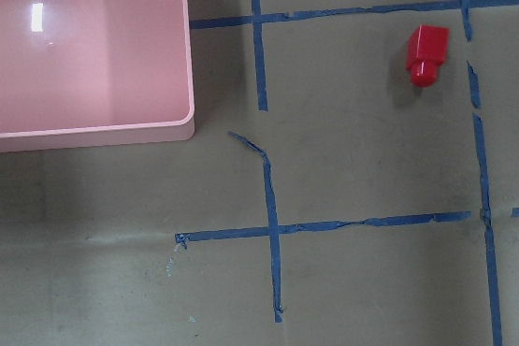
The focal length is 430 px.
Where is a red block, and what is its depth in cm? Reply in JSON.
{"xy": [428, 42], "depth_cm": 45.4}
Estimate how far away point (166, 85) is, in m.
0.486
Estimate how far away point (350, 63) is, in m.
0.487
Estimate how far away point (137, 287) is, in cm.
48.2
